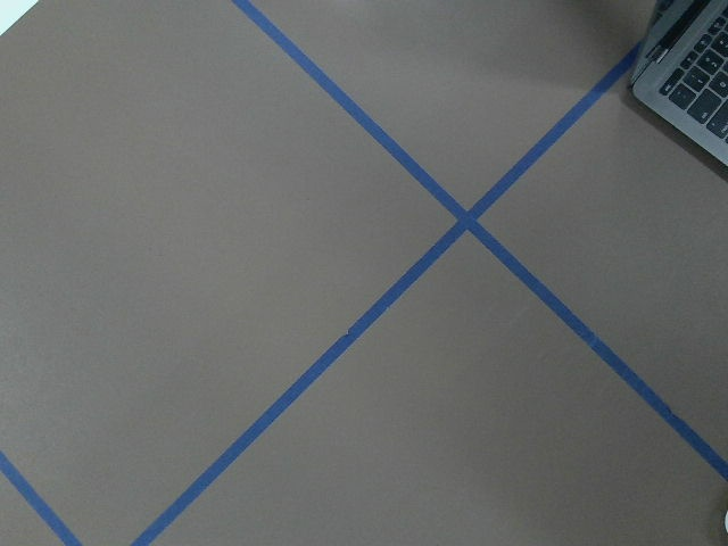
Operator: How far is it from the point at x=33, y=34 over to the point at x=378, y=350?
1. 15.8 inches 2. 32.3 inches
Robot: 1
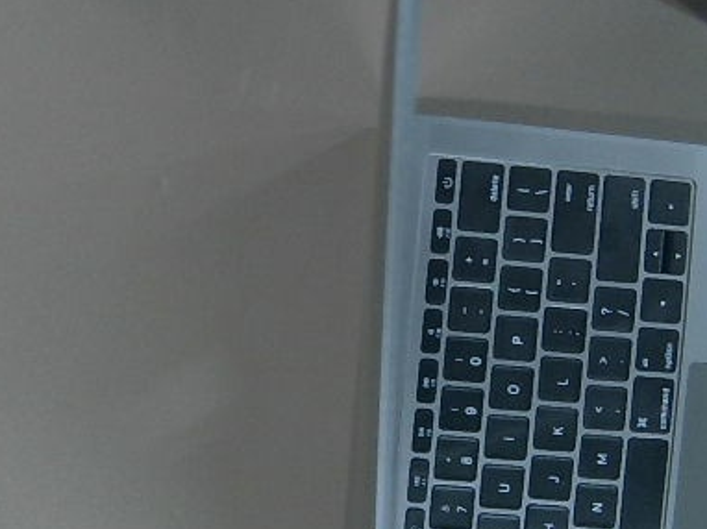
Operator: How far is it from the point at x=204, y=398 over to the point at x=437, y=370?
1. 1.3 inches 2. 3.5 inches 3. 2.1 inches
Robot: 2
